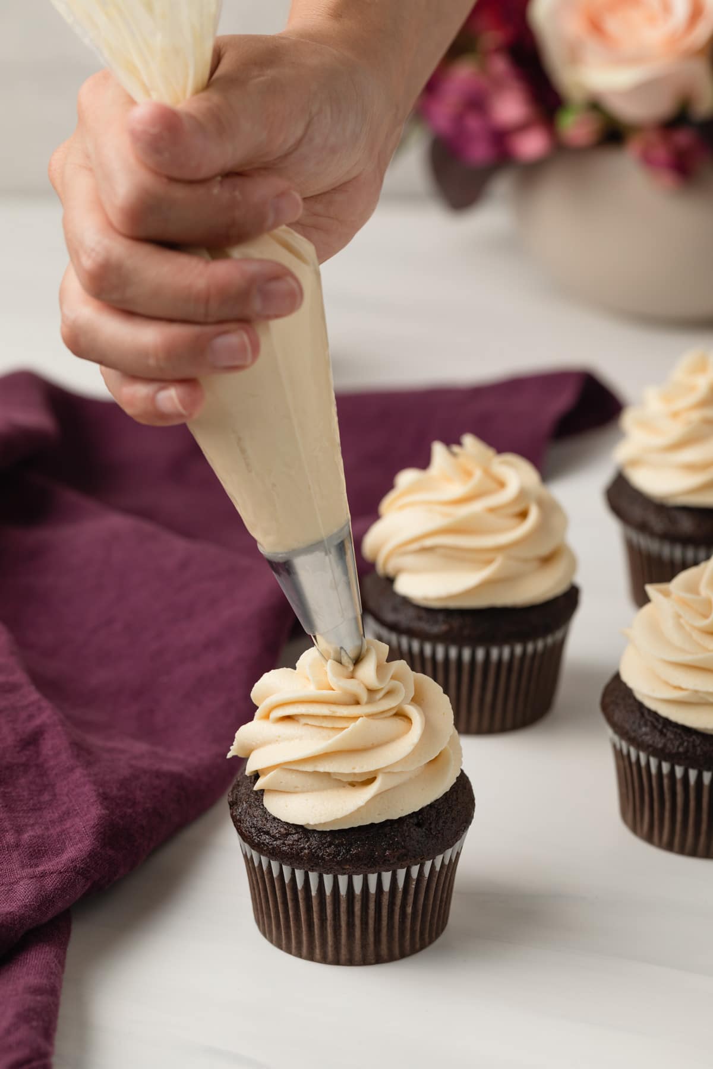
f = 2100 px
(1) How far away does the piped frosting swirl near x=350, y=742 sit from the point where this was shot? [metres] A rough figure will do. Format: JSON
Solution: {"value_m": 0.57}
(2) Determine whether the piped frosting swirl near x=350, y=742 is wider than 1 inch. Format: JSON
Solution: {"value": true}
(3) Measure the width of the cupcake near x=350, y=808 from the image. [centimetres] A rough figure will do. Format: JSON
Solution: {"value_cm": 7}
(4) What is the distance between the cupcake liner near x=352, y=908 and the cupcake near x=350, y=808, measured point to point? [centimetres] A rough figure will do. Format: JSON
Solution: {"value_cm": 3}
